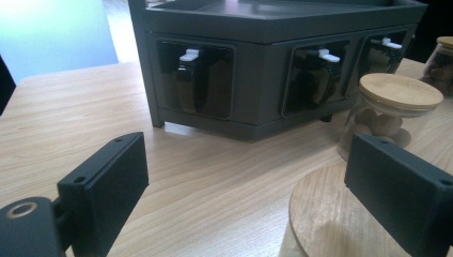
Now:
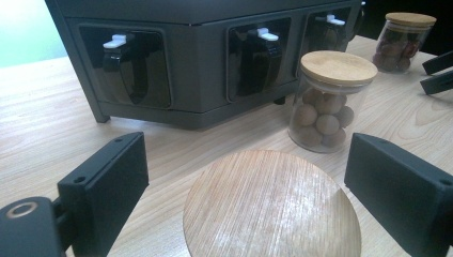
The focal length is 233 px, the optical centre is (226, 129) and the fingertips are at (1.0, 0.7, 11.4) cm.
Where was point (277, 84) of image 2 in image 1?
[327, 102]
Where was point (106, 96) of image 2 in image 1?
[167, 104]
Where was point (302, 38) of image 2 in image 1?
[357, 59]
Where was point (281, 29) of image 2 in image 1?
[341, 51]
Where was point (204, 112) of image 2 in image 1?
[259, 125]
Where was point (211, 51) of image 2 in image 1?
[274, 69]
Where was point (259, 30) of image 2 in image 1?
[320, 51]
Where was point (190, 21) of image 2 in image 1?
[261, 41]
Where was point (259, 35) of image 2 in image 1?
[319, 56]
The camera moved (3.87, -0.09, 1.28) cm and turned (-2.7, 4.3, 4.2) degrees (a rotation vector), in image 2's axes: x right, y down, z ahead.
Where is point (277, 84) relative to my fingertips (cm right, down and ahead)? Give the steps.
Same point in image 1: (327, 102)
Lens distortion: small
Without the rotation = (327, 102) rotated by (2.7, -4.3, -4.2) degrees = (305, 85)
Disparity in x = 305 - 277 = 28 px
Pixels from centre = 305 - 226 = 79 px
Depth = (focal length × move right - pixels from centre × move ahead) / disparity = (233 × 3.87 - 79 × 1.28) / 28 = (901.71 - 101.12) / 28 = 800.59 / 28 = 28.6 cm
Right of the camera = (x - centre x) × depth / focal length = (277 - 226) × 28.6 / 233 = 6.3 cm
Down from the camera = (y - centre y) × depth / focal length = (84 - 129) × 28.6 / 233 = -5.5 cm
From the fingertips = (right, down, depth) - fingertips = (6.3, -5.5, 28.6) - (1.0, 0.7, 11.4) = (5.3, -6.2, 17.2) cm
Between the fingers? no
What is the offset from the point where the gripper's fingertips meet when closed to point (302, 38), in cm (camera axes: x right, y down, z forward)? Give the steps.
Same point in image 1: (357, 59)
Lens distortion: small
Without the rotation = (357, 59) rotated by (2.7, -4.3, -4.2) degrees = (331, 41)
Disparity in x = 331 - 302 = 29 px
Pixels from centre = 331 - 226 = 105 px
Depth = (focal length × move right - pixels from centre × move ahead) / disparity = (233 × 3.87 - 105 × 1.28) / 29 = (901.71 - 134.4) / 29 = 767.31 / 29 = 26.5 cm
Right of the camera ≈ 8.8 cm
Down from the camera ≈ -10.4 cm
From the fingertips = (right, down, depth) - fingertips = (8.8, -10.4, 26.5) - (1.0, 0.7, 11.4) = (7.8, -11.1, 15.1) cm
Between the fingers? no
